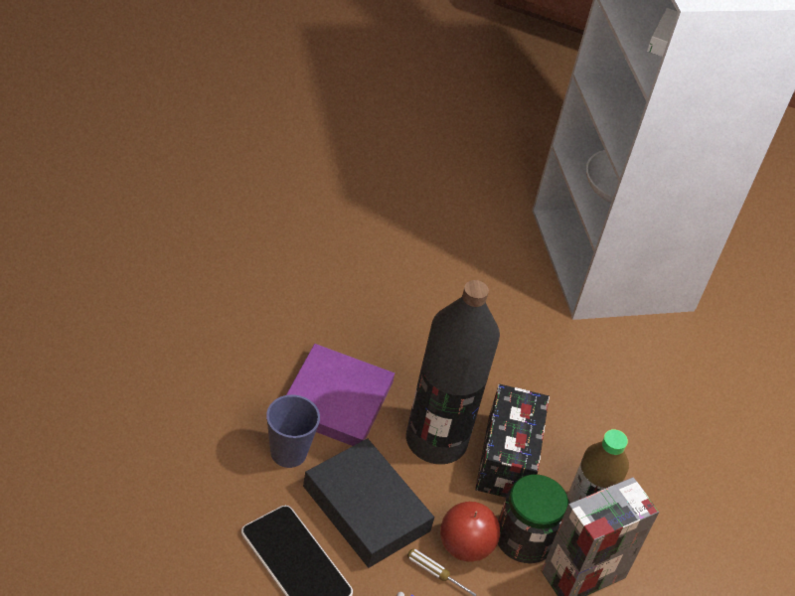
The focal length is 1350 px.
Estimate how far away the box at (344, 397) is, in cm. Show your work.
True size ≈ 12.6 cm
Edge pixels: (297, 375), (377, 412)
Size in the image = √((377 − 297)² + (412 − 375)²) = 88 px
Distance from the camera = focal length × true size ÷ size in the image = 1350 × 12.6 ÷ 88 = 193.3 cm
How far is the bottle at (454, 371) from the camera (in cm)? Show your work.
True size ≈ 8.5 cm
Edge pixels: (422, 362), (486, 381)
Size in the image = √((486 − 422)² + (381 − 362)²) = 67 px
Distance from the camera = focal length × true size ÷ size in the image = 1350 × 8.5 ÷ 67 = 171.3 cm
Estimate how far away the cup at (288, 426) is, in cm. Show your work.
True size ≈ 9.3 cm
Edge pixels: (276, 461), (300, 396)
Size in the image = √((300 − 276)² + (461 − 396)²) = 69 px
Distance from the camera = focal length × true size ÷ size in the image = 1350 × 9.3 ÷ 69 = 182.0 cm
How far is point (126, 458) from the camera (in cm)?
178.6
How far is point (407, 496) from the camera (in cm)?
176.2
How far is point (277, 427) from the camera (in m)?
1.814
